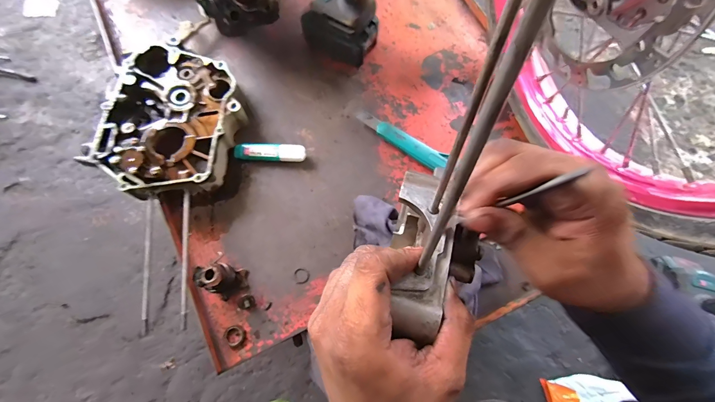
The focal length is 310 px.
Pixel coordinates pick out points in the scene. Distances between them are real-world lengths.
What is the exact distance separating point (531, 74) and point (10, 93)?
3.527 ft

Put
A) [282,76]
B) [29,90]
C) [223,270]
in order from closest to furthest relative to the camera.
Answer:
[223,270], [282,76], [29,90]

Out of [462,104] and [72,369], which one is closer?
[462,104]

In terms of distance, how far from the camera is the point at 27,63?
73.8cm

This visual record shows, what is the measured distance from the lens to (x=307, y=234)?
1.458ft

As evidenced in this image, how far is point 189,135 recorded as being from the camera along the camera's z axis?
1.446ft

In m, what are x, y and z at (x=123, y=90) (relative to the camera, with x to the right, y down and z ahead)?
(-0.337, -0.160, 0.451)

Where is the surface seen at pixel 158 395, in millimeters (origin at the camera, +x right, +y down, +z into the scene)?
(-357, 349, 561)

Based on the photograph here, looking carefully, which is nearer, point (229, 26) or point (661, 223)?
point (661, 223)

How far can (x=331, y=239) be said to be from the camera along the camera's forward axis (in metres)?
0.443

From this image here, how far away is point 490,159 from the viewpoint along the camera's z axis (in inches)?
7.10

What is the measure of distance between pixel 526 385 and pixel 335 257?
0.409m

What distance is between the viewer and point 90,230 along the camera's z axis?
62.1 centimetres

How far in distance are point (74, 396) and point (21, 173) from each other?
0.475 m

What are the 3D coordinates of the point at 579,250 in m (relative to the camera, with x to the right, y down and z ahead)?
(0.122, 0.027, 0.171)

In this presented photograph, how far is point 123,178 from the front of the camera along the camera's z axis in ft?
1.344

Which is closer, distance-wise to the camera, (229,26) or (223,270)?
(223,270)

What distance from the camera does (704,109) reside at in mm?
673

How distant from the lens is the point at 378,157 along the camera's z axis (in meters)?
0.484

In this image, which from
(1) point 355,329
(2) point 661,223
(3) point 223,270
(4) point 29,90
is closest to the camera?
(1) point 355,329

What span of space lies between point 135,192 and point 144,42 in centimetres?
30.0

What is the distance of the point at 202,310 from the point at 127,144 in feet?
0.802

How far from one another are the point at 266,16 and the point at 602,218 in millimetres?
506
